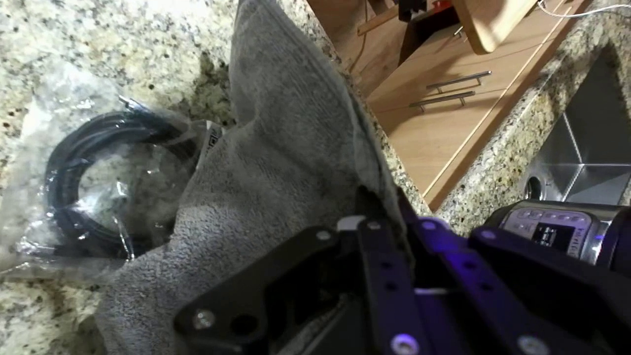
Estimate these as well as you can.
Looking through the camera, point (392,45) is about 161.5 cm away.
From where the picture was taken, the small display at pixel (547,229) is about 50.3 cm away.
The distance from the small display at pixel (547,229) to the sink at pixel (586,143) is 80.0 cm.
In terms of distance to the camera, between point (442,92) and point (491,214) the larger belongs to point (442,92).
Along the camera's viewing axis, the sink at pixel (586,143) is 110.3 cm out.
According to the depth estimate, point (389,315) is 7.7 cm from the camera.
